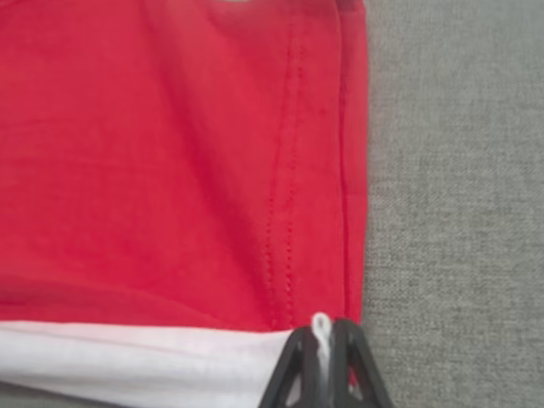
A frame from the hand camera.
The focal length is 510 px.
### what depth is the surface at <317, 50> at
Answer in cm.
16.0 cm.

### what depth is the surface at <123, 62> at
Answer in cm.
18.5 cm.

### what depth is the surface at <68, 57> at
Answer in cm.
19.2 cm.

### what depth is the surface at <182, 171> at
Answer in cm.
15.1 cm.

